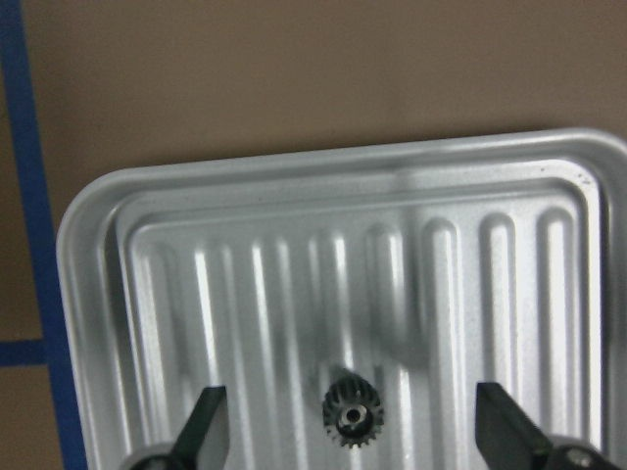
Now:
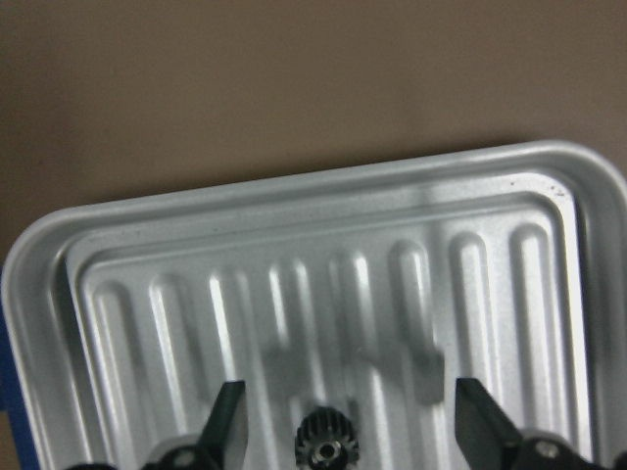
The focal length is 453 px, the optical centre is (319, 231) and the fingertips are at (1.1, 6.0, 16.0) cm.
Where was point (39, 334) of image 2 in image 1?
[88, 289]
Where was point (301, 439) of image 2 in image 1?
[330, 402]
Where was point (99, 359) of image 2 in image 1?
[141, 318]
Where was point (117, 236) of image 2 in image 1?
[166, 200]
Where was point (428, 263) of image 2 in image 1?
[459, 241]
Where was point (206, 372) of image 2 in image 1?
[242, 335]
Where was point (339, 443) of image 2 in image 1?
[365, 408]
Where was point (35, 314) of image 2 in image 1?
[86, 270]
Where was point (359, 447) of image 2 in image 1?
[383, 413]
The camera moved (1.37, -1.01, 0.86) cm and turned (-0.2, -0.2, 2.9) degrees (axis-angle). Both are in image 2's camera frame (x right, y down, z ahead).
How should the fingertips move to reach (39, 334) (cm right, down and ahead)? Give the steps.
Match in image 1: (88, 289)
Lens distortion: small
With the camera's turn undone = (88, 289) rotated by (0.2, 0.2, -2.9) degrees = (93, 299)
Disparity in x = 93 − 39 = 54 px
Pixels from centre = 93 − 319 = -226 px
Depth = (focal length × move right − pixels from centre × move ahead) / disparity = (453 × 1.37 − (-226) × 0.86) / 54 = (620.61 − (-194.36)) / 54 = 814.97 / 54 = 15.1 cm
Right of the camera = (x − centre x) × depth / focal length = (39 − 319) × 15.1 / 453 = -9.3 cm
Down from the camera = (y − centre y) × depth / focal length = (334 − 231) × 15.1 / 453 = 3.4 cm
From the fingertips = (right, down, depth) − fingertips = (-9.3, 3.4, 15.1) − (1.1, 6.0, 16.0) = (-10.4, -2.6, -0.9) cm
Between the fingers? no
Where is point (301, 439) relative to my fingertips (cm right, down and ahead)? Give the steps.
Match in image 1: (330, 402)
Lens distortion: small
With the camera's turn undone = (330, 402) rotated by (0.2, 0.2, -2.9) degrees = (340, 399)
Disparity in y = 399 − 439 = -40 px
Pixels from centre = 399 − 231 = 168 px
Depth = (focal length × move down − pixels from centre × move ahead) / disparity = (453 × (-1.01) − 168 × 0.86) / (-40) = (-457.53 − 144.48) / (-40) = -602.01 / (-40) = 15.1 cm
Right of the camera = (x − centre x) × depth / focal length = (301 − 319) × 15.1 / 453 = -0.6 cm
Down from the camera = (y − centre y) × depth / focal length = (439 − 231) × 15.1 / 453 = 6.9 cm
From the fingertips = (right, down, depth) − fingertips = (-0.6, 6.9, 15.1) − (1.1, 6.0, 16.0) = (-1.7, 0.9, -0.9) cm
Between the fingers? yes
